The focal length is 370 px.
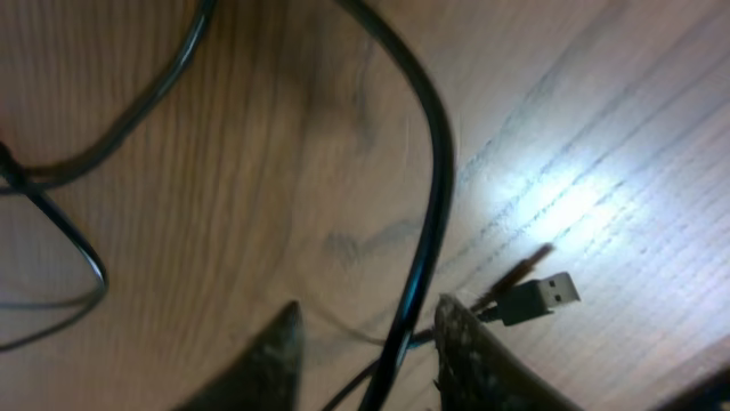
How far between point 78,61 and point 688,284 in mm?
265

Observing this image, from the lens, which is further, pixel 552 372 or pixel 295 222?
pixel 552 372

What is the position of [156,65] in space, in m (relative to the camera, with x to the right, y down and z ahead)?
(-0.077, -0.052, 0.138)

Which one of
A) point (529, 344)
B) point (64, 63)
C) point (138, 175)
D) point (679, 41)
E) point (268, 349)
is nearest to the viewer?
point (268, 349)

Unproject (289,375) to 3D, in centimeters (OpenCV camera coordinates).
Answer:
(-1.6, 3.7, 8.1)

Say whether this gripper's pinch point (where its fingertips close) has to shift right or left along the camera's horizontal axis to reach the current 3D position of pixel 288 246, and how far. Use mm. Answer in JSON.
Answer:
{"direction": "left", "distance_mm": 34}

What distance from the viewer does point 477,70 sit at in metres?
0.126

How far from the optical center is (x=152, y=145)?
0.155 metres

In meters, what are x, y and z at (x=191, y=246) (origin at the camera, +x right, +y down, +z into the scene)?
(-0.083, 0.020, 0.179)

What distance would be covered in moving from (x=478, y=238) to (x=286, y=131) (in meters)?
0.091

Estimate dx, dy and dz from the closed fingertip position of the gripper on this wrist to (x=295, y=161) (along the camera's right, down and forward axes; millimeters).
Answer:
(-27, -52, 56)

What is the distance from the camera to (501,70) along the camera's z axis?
125mm

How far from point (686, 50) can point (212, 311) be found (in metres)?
0.228

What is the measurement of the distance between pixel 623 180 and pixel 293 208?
0.131 metres

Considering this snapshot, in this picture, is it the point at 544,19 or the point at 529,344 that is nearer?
the point at 544,19

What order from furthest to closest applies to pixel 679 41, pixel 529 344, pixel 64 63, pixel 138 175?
1. pixel 529 344
2. pixel 138 175
3. pixel 64 63
4. pixel 679 41

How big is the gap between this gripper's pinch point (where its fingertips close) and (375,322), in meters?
0.098

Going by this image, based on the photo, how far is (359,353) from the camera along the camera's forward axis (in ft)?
0.662

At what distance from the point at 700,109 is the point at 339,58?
12.4cm

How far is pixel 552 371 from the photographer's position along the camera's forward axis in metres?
0.191

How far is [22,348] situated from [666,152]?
366 mm

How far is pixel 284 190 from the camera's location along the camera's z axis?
0.158m

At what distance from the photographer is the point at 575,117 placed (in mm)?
129

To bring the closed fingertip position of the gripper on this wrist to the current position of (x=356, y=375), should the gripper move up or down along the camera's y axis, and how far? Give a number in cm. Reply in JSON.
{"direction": "down", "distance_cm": 6.3}

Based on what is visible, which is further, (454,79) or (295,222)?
(295,222)

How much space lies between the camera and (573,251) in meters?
0.156

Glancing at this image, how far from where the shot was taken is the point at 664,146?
0.428 ft
